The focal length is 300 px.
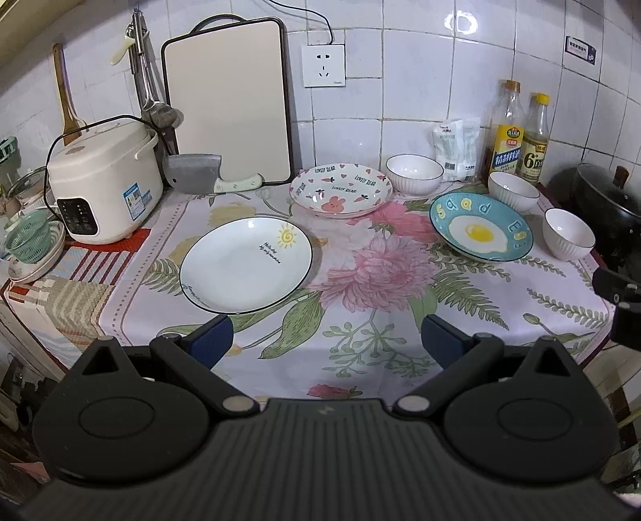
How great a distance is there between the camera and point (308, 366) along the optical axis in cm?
36.5

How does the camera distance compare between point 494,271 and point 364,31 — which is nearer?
point 494,271

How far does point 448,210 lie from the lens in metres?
0.53

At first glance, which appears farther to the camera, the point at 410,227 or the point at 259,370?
the point at 410,227

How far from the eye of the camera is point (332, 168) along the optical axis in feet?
2.12

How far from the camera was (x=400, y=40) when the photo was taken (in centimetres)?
48.4

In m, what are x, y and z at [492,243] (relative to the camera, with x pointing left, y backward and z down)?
(-0.297, -0.467, -0.007)

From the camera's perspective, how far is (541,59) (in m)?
0.44

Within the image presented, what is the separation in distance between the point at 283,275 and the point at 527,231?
43.4 centimetres

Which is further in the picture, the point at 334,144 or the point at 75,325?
the point at 334,144

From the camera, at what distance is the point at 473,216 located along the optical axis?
527mm

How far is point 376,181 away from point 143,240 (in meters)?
0.50

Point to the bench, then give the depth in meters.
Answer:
(360, 341), 0.355 meters

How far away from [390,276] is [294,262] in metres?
0.15

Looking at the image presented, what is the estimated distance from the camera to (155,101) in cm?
50.8

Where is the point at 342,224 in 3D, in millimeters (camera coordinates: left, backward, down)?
(-35, -534, -42)

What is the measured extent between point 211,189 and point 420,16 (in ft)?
1.94

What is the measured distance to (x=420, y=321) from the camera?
368mm
